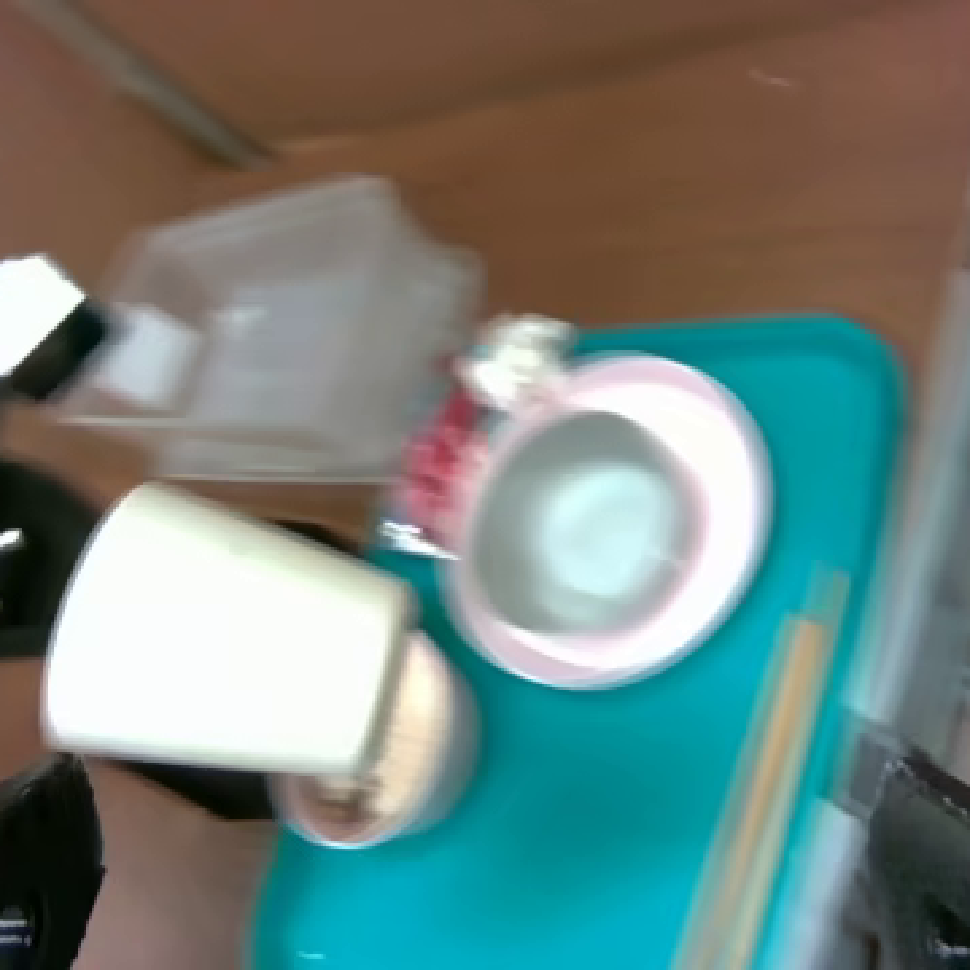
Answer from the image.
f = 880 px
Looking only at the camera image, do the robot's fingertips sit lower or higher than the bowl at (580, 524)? The robot's fingertips are lower in the camera image.
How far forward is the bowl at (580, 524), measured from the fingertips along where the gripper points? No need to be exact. The remaining forward travel before the fingers are even with the bowl at (580, 524) is 36 centimeters.
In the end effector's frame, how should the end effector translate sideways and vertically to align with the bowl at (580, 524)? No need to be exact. To line the gripper up with the bowl at (580, 524) in its own frame, it should move 5 centimeters right and 15 centimeters down.
